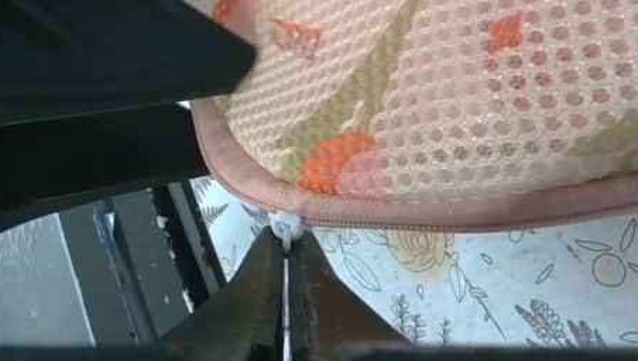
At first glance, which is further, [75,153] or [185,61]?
[75,153]

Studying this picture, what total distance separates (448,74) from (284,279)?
1.79 inches

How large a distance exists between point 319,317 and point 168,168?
0.367 ft

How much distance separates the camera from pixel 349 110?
0.115 meters

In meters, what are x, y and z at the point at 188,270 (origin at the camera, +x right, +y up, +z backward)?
(-0.070, -0.048, -0.326)

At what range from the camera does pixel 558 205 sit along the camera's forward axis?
9.7cm

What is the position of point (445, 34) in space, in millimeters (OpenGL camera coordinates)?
(21, 25, -104)

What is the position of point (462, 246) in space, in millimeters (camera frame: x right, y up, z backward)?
(47, -22, -205)

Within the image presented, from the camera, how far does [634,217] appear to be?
16.7 centimetres

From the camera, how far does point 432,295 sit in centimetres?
21.4

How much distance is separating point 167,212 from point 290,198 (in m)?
0.226

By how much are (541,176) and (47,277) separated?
43.8 centimetres

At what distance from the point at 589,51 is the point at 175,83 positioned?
0.081 metres

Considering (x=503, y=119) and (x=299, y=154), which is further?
(x=299, y=154)

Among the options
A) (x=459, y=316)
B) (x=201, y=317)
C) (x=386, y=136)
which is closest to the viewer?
(x=201, y=317)

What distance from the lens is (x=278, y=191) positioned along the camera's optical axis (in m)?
0.125

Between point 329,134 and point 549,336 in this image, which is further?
point 549,336

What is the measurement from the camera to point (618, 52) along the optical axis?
0.090 metres

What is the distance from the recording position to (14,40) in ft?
0.408

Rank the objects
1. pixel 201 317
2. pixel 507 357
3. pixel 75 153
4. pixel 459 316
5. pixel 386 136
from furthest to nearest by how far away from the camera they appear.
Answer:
pixel 459 316 → pixel 75 153 → pixel 386 136 → pixel 201 317 → pixel 507 357

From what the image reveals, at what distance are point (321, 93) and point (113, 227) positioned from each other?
28.7 centimetres

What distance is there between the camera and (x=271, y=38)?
0.421ft

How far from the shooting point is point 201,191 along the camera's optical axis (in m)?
0.309
